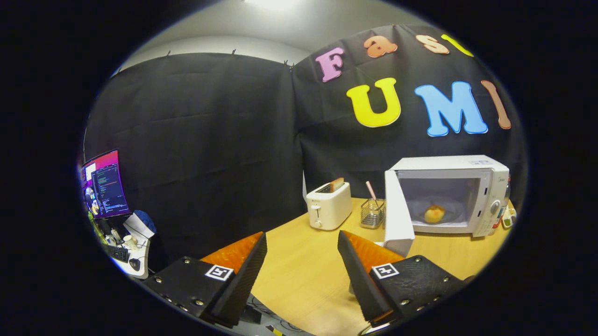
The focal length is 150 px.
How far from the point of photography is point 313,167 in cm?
108.9

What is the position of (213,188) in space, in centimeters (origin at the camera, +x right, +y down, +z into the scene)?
(-46.6, 8.5, 69.6)

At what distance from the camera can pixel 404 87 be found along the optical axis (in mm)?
521

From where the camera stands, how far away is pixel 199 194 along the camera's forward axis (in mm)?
640

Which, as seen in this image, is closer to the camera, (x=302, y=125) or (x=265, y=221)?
(x=265, y=221)

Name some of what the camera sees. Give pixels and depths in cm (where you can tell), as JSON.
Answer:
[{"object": "monitor", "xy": [105, 184]}, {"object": "white toaster", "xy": [329, 206], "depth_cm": 50.8}, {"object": "wire caddy", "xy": [372, 213]}]

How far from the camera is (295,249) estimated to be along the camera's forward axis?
45.3cm

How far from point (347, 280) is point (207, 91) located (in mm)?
1122

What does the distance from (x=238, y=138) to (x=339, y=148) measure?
23.70 inches

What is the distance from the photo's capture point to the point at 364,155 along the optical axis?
31.66 inches

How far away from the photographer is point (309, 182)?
114.4cm

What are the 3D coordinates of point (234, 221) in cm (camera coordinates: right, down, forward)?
(-39.1, 31.0, 76.4)

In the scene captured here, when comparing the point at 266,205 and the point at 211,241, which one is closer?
the point at 211,241

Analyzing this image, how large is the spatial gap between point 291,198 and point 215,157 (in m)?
0.590

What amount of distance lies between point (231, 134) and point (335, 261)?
827 millimetres

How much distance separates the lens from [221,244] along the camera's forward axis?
0.693 metres

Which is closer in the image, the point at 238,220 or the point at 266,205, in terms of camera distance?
the point at 238,220

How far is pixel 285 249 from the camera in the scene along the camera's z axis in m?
0.459
